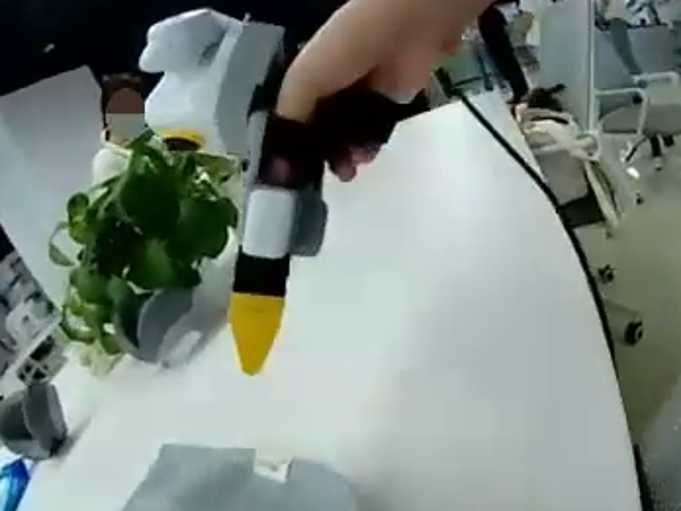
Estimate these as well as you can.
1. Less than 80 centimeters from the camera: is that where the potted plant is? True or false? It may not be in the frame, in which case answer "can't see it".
True.
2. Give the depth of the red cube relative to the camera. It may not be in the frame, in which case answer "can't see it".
can't see it
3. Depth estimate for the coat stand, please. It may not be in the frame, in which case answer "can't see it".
can't see it
